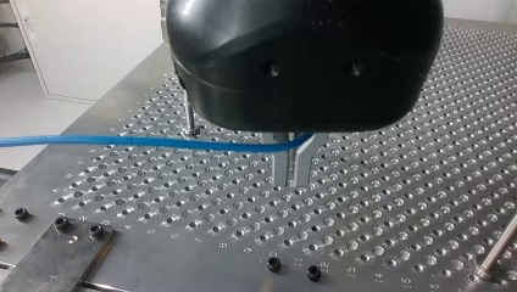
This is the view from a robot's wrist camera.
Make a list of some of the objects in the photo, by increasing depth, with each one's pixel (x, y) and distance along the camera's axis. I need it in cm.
- dark metal plate: [59, 262], 27.0 cm
- black bolt: [313, 273], 27.6 cm
- metal rod: [485, 268], 27.8 cm
- black bolt: [273, 264], 28.1 cm
- black bolt: [96, 231], 28.7 cm
- black bolt: [61, 224], 29.4 cm
- black bolt: [21, 214], 30.2 cm
- metal rod: [190, 129], 40.5 cm
- white cabinet: [79, 50], 155.1 cm
- metal rod: [23, 55], 182.9 cm

